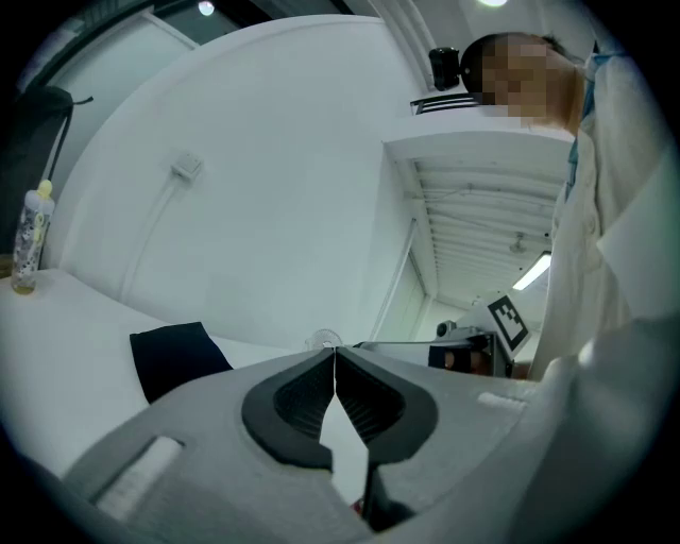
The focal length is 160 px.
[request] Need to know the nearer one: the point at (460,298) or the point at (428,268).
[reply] The point at (428,268)
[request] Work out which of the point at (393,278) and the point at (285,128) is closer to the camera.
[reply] The point at (285,128)
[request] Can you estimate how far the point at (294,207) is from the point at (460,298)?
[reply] 212.6 in
